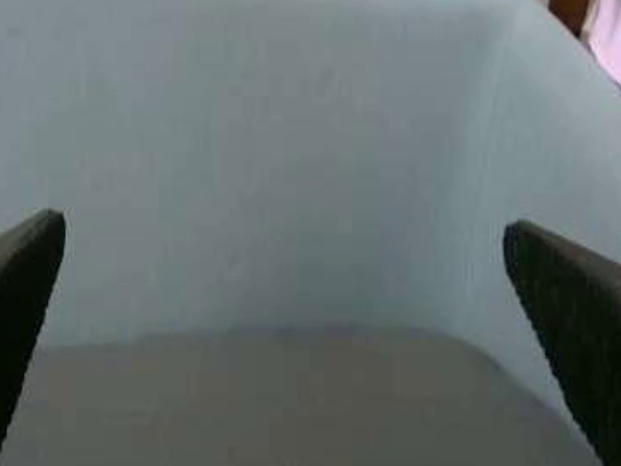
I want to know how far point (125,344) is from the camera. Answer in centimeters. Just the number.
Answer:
70.5
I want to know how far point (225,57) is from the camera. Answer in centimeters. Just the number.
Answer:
64.3
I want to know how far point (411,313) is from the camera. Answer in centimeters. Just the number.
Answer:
83.0
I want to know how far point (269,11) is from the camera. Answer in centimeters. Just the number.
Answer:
64.6
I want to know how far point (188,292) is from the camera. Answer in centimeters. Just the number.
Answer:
71.7
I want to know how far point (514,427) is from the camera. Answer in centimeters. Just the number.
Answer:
69.5
